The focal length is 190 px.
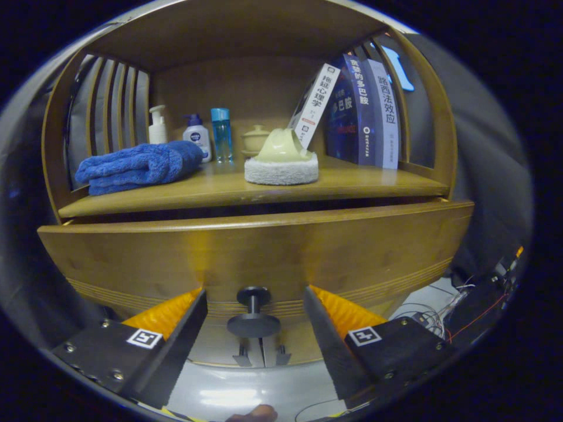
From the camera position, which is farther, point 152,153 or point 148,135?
point 148,135

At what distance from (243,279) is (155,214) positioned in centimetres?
10.5

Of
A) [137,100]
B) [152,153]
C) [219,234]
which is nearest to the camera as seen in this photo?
[219,234]

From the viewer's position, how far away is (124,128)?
0.883ft

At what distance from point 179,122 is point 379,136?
46.5cm

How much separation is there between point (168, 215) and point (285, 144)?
0.425ft

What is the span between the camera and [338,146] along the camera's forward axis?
37.2cm

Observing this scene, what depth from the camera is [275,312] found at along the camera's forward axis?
0.457 feet

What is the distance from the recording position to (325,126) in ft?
1.387

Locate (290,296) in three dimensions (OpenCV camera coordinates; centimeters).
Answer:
(0.9, 8.0, 14.3)

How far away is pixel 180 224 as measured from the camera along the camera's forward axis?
0.116 m

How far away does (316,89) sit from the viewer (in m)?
0.273

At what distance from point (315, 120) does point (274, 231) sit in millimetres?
270

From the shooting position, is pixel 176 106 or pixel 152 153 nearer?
pixel 152 153

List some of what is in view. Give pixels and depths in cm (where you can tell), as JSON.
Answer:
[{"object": "small lidded pot", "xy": [255, 139], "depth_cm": 35.8}, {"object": "folded blue towel", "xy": [139, 167], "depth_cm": 17.7}, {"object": "wooden cabinet", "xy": [253, 175], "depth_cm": 16.9}, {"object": "dark round knob", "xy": [254, 316]}]

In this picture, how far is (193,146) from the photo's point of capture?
26.5cm

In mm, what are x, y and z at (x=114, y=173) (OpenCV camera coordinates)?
(-204, -58, 167)

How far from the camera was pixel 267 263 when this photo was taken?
5.07 inches
